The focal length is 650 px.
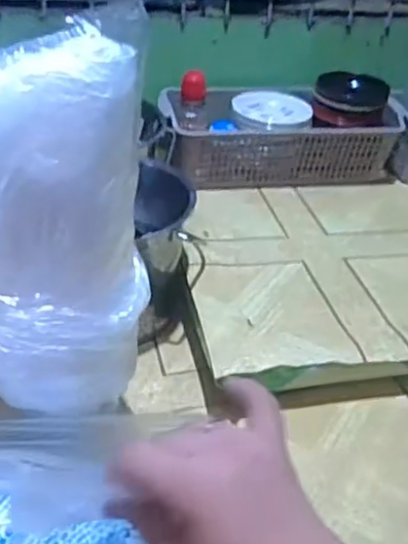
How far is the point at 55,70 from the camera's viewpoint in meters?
0.377

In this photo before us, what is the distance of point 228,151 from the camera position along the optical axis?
76.8 cm

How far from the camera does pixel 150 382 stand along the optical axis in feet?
1.983

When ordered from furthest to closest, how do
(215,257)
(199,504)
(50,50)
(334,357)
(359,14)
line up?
(359,14) > (215,257) > (334,357) > (50,50) > (199,504)

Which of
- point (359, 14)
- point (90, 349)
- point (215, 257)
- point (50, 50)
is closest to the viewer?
point (50, 50)

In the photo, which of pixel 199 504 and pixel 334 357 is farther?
pixel 334 357

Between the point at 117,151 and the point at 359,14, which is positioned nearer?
the point at 117,151

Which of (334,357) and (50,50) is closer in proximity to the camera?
(50,50)

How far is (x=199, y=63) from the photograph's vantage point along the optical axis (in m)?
0.817

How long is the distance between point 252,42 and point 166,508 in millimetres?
645

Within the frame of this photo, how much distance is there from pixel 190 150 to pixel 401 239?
0.257 metres

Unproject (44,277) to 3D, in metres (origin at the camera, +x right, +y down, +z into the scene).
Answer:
(-0.101, 0.004, 0.408)

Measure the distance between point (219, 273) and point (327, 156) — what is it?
0.831 feet

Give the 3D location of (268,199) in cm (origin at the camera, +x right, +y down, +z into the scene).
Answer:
(7.6, -8.6, 78.5)

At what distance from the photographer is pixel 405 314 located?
626mm

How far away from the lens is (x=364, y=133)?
799 millimetres

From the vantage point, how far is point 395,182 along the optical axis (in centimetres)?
86.6

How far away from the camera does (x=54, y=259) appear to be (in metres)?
0.405

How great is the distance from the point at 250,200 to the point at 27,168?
1.395 ft

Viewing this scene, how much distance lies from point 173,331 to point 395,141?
14.90 inches

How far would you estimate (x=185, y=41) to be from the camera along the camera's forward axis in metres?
0.803

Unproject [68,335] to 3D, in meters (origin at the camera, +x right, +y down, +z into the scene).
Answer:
(-0.089, 0.042, 0.424)

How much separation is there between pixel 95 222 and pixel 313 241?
1.180ft
